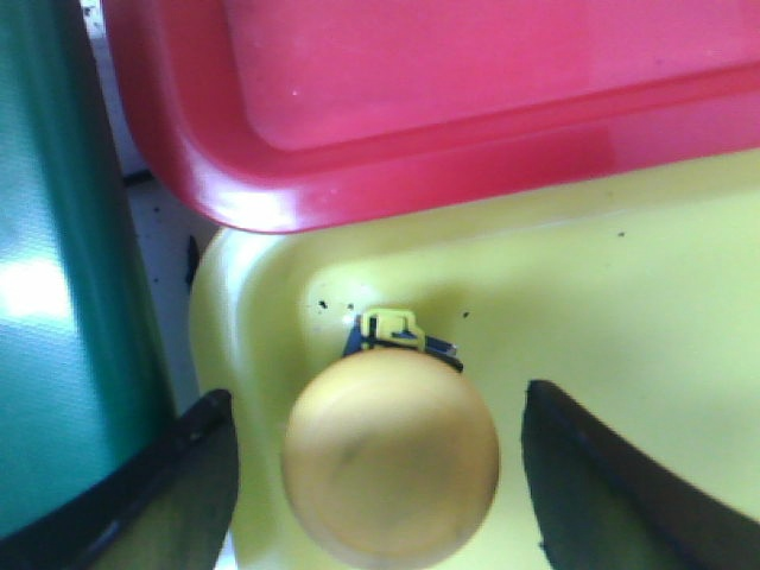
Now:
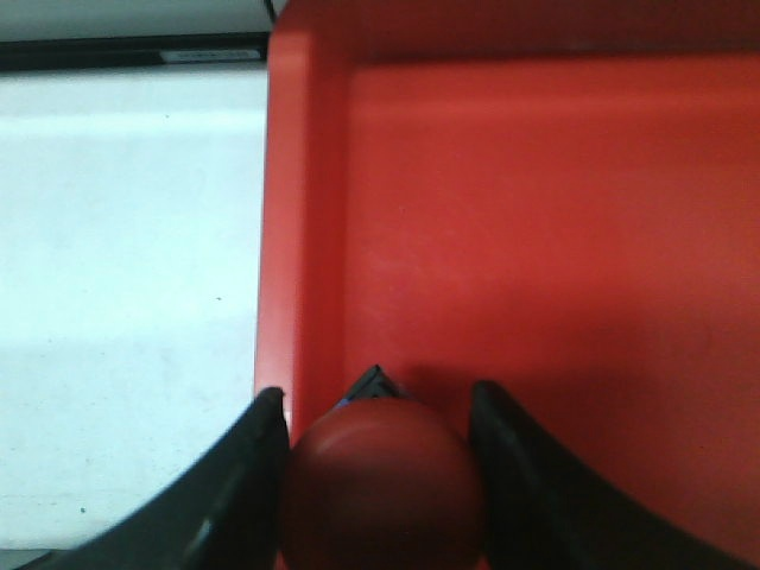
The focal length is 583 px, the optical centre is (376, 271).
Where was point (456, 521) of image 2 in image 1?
moved
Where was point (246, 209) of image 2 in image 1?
out of view
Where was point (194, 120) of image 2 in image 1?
out of view
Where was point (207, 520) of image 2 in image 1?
on the gripper
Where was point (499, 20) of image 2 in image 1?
out of view
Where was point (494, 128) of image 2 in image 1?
out of view
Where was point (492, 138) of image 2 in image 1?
out of view
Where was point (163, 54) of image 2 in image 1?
out of view
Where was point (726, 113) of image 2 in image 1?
out of view
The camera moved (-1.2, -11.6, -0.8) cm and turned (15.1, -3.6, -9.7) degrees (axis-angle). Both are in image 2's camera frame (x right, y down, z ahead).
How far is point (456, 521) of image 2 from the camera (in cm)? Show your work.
Same point in image 1: it moved, so can't triangulate
Depth ≈ 9.6 cm
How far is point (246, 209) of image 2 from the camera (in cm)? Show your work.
Same point in image 1: out of view, so can't triangulate
Depth ≈ 21.7 cm
